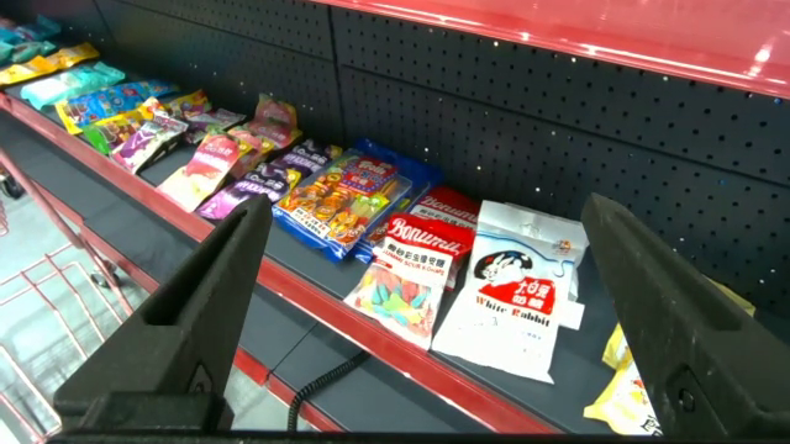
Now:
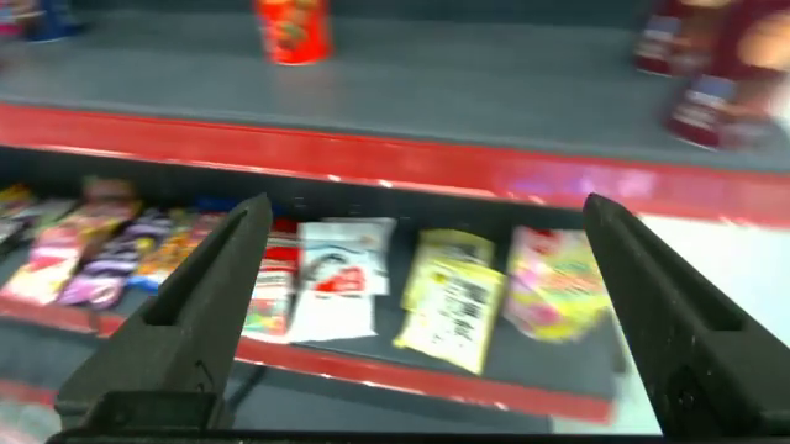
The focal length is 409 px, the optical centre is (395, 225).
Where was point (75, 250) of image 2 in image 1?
[228, 165]
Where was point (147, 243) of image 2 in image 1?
[296, 176]
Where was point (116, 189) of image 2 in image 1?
[281, 113]
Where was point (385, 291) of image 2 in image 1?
[578, 326]
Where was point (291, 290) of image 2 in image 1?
[449, 283]
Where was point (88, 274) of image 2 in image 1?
[232, 192]
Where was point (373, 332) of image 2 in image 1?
[548, 378]
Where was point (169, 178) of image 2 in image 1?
[338, 112]
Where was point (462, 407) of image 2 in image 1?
out of view
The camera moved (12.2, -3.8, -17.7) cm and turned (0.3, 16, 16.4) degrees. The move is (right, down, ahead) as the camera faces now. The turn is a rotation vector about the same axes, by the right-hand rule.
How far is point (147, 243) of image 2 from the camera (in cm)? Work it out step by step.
Same point in image 1: (296, 176)
Lens distortion: small
With the camera's turn undone = (296, 176) rotated by (-0.3, -16, -16.4) degrees = (153, 224)
Disparity in y = 224 - 243 = -19 px
Pixels from centre = 224 - 225 = -1 px
Depth = (focal length * move down - pixels from centre * move ahead) / disparity = (409 * (-3.8) - (-1) * (-17.7)) / (-19) = (-1554.2 - 17.7) / (-19) = -1571.9 / (-19) = 82.7 cm
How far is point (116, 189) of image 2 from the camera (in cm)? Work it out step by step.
Same point in image 1: (281, 113)
Lens distortion: small
With the camera's turn undone = (281, 113) rotated by (-0.3, -16, -16.4) degrees = (113, 159)
Disparity in y = 159 - 189 = -30 px
Pixels from centre = 159 - 225 = -66 px
Depth = (focal length * move down - pixels from centre * move ahead) / disparity = (409 * (-3.8) - (-66) * (-17.7)) / (-30) = (-1554.2 - 1168.2) / (-30) = -2722.4 / (-30) = 90.7 cm
